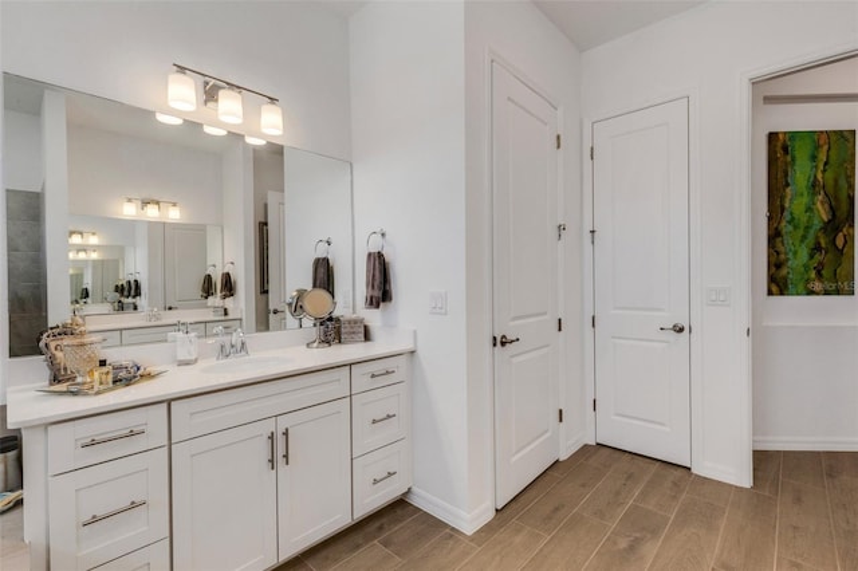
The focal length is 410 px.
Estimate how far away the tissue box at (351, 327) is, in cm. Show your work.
Endpoints: (352, 315), (352, 343)
Actual size: about 16.0 cm
Apparent size = 343 - 315 = 28 px
Distance from the camera = focal length * actual size / apparent size = 410 * 16.0 / 28 = 234.3 cm
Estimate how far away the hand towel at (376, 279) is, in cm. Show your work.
Endpoints: (378, 250), (378, 308)
Actual size: about 32.4 cm
Apparent size = 308 - 250 = 58 px
Distance from the camera = focal length * actual size / apparent size = 410 * 32.4 / 58 = 229.0 cm
